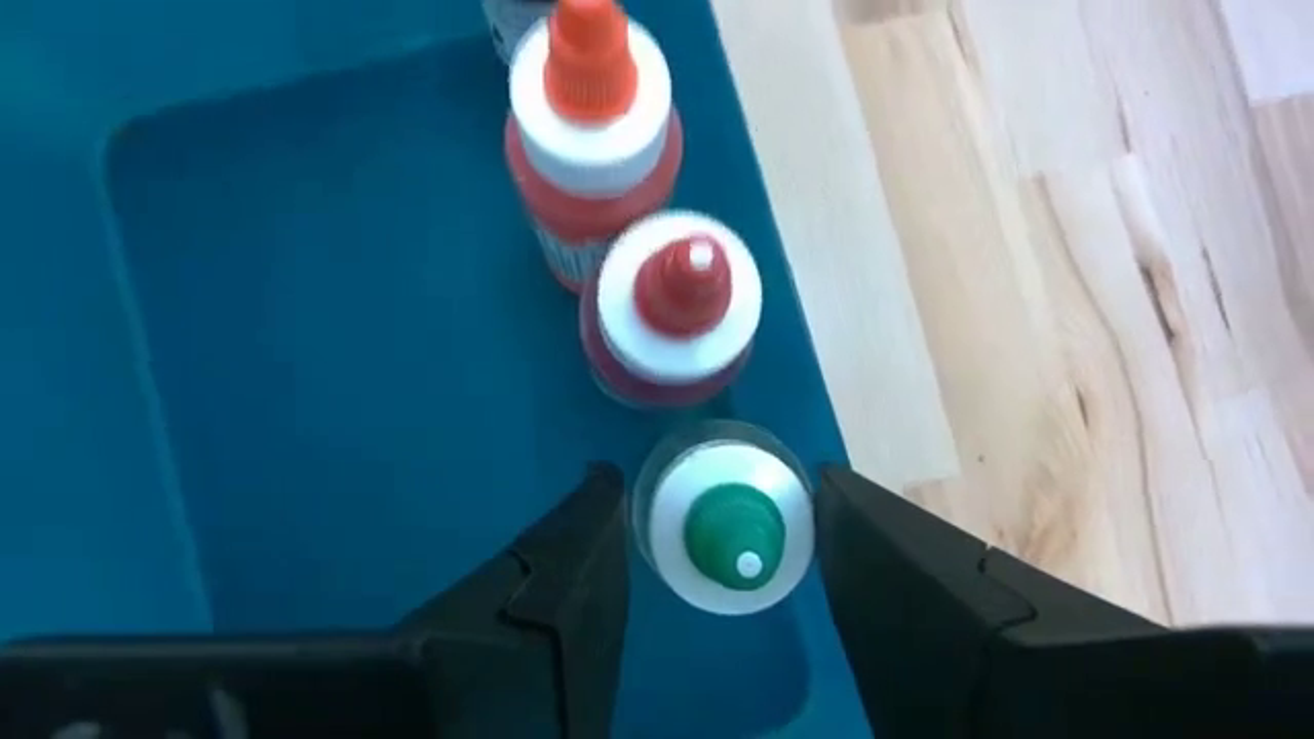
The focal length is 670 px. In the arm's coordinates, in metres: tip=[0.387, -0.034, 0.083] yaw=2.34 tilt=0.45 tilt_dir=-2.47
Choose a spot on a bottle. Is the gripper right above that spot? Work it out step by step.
Bottle: pixel (723, 493)
Going straight down, the gripper lands at: (723, 487)
Error right in the image ≈ -0.002 m
Error up in the image ≈ 0.001 m
Image right, in the arm's axes = (cos(yaw), sin(yaw)) = (cos(2.34), sin(2.34)) = (-0.696, 0.718)
Image up, in the arm's axes = (-sin(yaw), cos(yaw)) = (-0.718, -0.696)
Move = error right × image right + error up × image up = -0.002 × (-0.696, 0.718) + 0.001 × (-0.718, -0.696) = (0.001, -0.002) m
Goal = tip + move = (0.387, -0.034) + (0.001, -0.002) = (0.388, -0.036) m
Distance to move = √(0.001² + (-0.002)²) = 0.002 m
Lined up (within 0.02 m)? 0.002 < 0.02, so yes
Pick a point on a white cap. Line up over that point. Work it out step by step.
White cap: pixel (672, 360)
Going straight down, the gripper lands at: (723, 487)
Error right in the image ≈ -0.009 m
Error up in the image ≈ 0.021 m
Image right, in the arm's axes = (cos(yaw), sin(yaw)) = (cos(2.34), sin(2.34)) = (-0.696, 0.718)
Image up, in the arm's axes = (-sin(yaw), cos(yaw)) = (-0.718, -0.696)
Move = error right × image right + error up × image up = -0.009 × (-0.696, 0.718) + 0.021 × (-0.718, -0.696) = (-0.009, -0.021) m
Goal = tip + move = (0.387, -0.034) + (-0.009, -0.021) = (0.378, -0.055) m
Distance to move = √((-0.009)² + (-0.021)²) = 0.023 m
Already lined up (within 0.02 m)? 0.023 ≥ 0.02, so no
